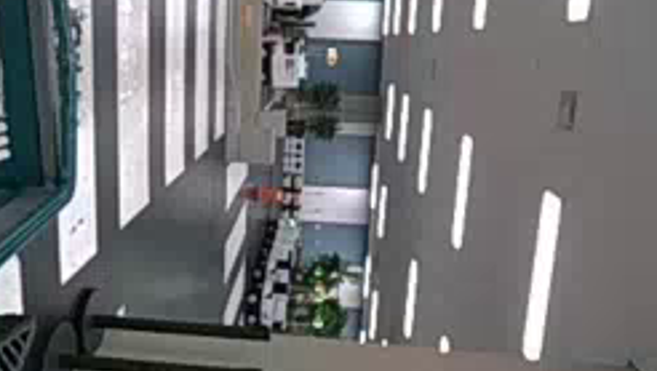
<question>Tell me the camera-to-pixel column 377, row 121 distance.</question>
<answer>1358 cm</answer>
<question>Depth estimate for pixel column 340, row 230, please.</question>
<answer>1399 cm</answer>
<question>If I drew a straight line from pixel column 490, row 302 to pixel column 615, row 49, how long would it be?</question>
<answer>272 cm</answer>
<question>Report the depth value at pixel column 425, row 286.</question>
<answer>816 cm</answer>
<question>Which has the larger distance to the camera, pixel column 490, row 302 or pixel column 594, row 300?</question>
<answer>pixel column 490, row 302</answer>
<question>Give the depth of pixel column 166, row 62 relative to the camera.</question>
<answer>377 cm</answer>
